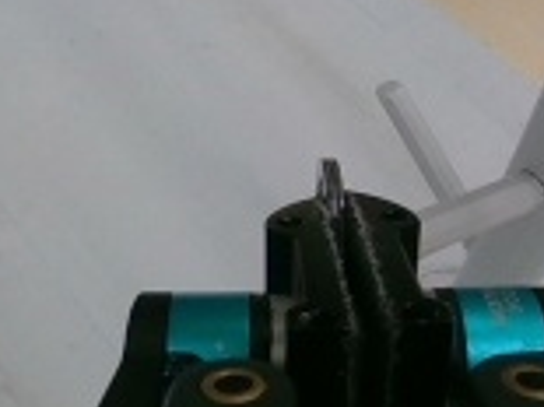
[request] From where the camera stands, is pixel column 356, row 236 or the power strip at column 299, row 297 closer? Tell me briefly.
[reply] I can't see the power strip here.
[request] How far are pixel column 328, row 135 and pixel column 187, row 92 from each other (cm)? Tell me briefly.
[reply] That's roughly 6.5 cm.
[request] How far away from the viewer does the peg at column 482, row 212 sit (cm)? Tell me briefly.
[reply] Around 14.6 cm.
